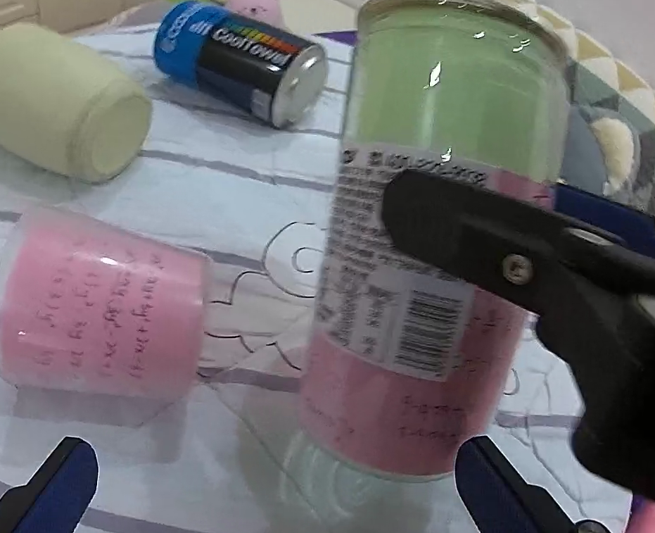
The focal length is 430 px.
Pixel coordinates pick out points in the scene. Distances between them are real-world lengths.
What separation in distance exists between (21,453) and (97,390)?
45 millimetres

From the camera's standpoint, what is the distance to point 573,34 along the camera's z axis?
76.6 centimetres

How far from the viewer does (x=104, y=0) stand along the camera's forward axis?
1.440 meters

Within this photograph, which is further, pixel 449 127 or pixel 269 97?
pixel 269 97

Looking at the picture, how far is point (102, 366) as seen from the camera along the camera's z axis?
117 mm

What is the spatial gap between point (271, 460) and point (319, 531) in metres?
0.032

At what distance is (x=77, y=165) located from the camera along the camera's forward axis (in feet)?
0.609

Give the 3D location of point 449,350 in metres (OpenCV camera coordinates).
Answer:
(0.030, 0.020, 0.102)

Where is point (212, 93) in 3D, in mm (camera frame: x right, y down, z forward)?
(-75, -120, 273)

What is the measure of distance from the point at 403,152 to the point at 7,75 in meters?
0.207

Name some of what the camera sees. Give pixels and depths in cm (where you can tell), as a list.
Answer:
- pink-lined clear cup (100, 311)
- blue-black can (241, 58): 24.5 cm
- pale green cup (58, 107): 16.9 cm

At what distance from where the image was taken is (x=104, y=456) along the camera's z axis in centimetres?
12.9

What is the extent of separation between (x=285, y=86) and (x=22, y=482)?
244 millimetres

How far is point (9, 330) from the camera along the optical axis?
0.103m

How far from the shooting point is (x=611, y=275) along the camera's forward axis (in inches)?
1.97

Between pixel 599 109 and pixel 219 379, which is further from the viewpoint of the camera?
pixel 599 109

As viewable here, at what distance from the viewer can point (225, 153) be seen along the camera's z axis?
250 mm

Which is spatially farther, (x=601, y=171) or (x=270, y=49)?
(x=601, y=171)
